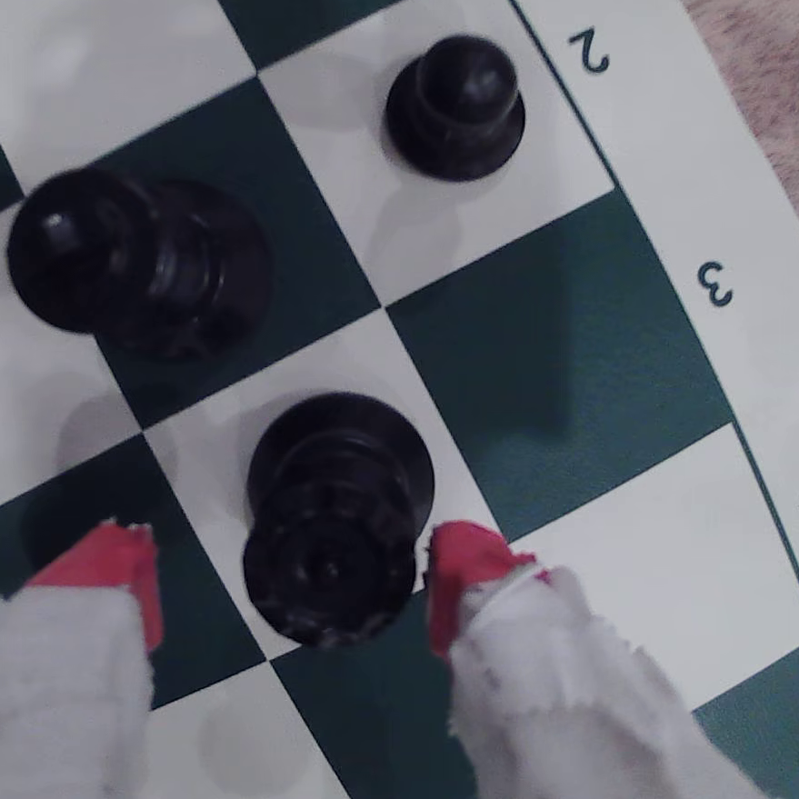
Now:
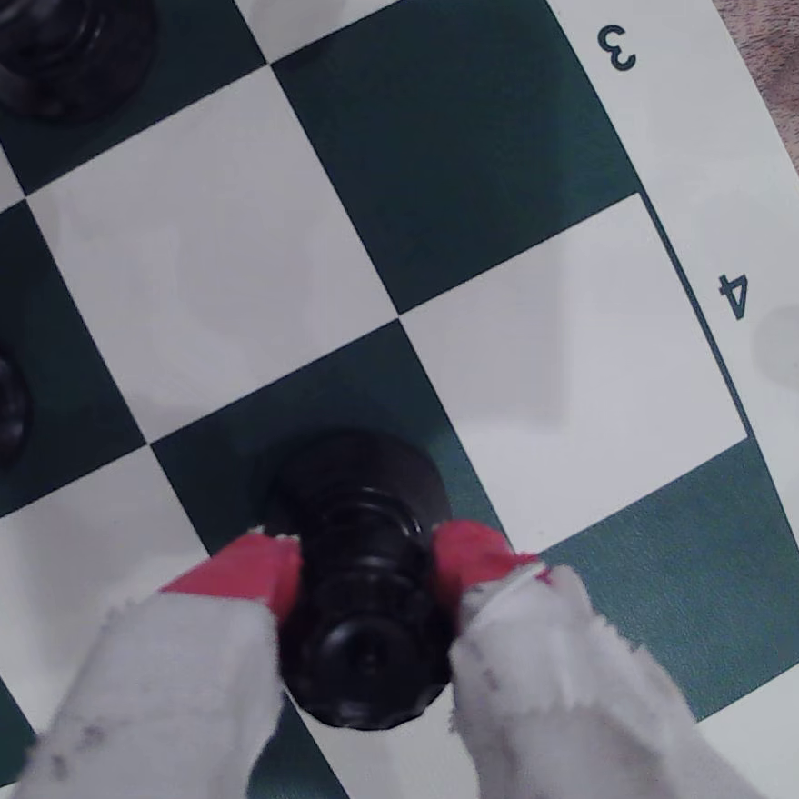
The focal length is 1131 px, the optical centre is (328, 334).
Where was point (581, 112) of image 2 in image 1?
[679, 348]
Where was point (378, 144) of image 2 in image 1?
[489, 385]
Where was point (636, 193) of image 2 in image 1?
[729, 423]
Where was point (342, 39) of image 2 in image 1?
[454, 282]
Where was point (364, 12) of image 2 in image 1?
[475, 255]
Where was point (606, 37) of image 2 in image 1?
[705, 274]
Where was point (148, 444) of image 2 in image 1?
[268, 664]
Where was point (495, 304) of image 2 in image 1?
[596, 534]
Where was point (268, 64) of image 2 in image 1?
[382, 308]
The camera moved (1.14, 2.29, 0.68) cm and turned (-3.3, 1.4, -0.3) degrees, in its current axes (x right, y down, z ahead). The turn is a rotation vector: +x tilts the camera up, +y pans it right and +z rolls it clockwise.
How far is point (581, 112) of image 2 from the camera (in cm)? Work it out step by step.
Match in image 1: (679, 348)
Lens distortion: too large to triangulate
Depth ≈ 14.3 cm
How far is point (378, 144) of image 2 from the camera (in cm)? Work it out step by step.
Match in image 1: (489, 385)
Lens distortion: small
Without the rotation = (489, 385) rotated by (3.3, -1.4, 0.3) degrees = (461, 321)
Parallax in y = 321 - 144 = 177 px
Pixels from centre = 321 - 334 = -13 px
Depth = (focal length × move down - pixels from centre × move ahead) / parallax = (1131 × 2.29 - (-13) × 0.68) / 177 = (2589.99 - (-8.84)) / 177 = 2598.83 / 177 = 14.7 cm
